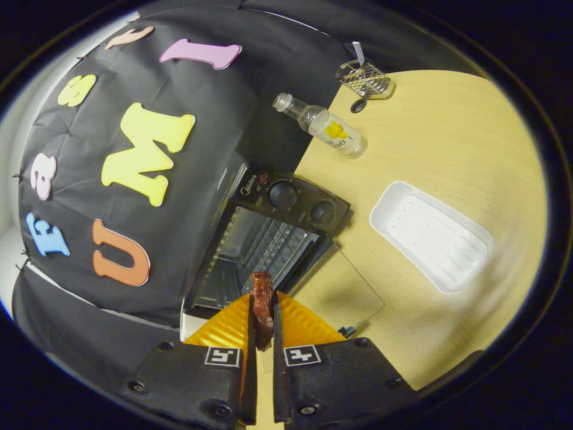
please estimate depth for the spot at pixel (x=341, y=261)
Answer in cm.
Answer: 29.5
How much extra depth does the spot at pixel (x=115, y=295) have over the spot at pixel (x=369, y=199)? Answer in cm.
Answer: 30.9
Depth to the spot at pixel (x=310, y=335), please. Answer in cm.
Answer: 7.8
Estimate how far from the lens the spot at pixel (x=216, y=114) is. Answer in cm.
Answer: 51.3
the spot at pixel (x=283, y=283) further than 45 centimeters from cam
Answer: No
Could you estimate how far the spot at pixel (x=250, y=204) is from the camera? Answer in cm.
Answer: 23.6
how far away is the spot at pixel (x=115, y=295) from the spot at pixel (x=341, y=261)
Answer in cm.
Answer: 108.4
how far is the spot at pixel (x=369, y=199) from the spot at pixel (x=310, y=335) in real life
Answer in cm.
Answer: 26.6
